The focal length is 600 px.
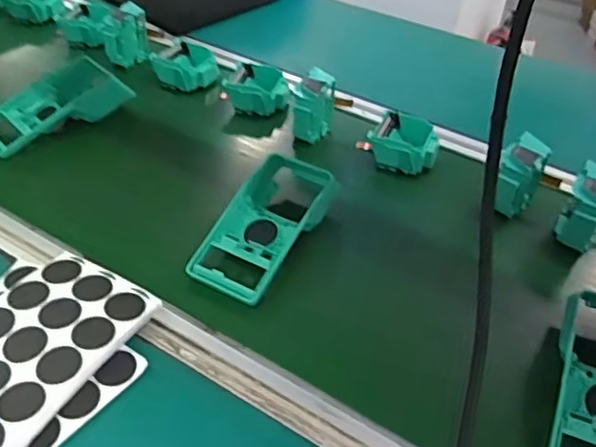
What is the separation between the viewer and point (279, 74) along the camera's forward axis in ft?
2.796

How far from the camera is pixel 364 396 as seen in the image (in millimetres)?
565

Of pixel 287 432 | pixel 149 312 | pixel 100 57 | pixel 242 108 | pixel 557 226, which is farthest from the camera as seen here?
pixel 100 57

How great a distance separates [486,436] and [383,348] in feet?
0.386

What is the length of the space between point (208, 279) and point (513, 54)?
413 millimetres

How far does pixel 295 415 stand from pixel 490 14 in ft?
5.731

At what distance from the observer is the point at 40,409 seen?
449 millimetres

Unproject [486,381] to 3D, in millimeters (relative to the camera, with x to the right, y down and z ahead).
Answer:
(173, 145, 547)

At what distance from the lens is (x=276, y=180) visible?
70.5 cm

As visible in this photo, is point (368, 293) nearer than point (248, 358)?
No

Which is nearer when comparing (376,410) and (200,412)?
(200,412)

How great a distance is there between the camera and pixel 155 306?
1.760 feet

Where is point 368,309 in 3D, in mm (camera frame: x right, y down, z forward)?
(69, 85, 592)

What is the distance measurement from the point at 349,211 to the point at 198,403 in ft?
0.938

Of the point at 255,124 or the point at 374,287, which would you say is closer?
the point at 374,287

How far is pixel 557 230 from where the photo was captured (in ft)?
2.197

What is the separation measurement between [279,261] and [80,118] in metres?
0.371

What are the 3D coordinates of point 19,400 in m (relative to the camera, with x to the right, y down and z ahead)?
(-0.209, 0.133, 0.448)

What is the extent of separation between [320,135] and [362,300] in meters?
0.266

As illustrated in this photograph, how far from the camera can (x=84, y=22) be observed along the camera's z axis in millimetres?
950

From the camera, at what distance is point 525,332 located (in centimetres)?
55.9

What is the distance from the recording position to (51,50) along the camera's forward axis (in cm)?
95.2

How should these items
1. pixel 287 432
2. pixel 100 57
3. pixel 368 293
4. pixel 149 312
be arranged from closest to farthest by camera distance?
pixel 287 432, pixel 149 312, pixel 368 293, pixel 100 57
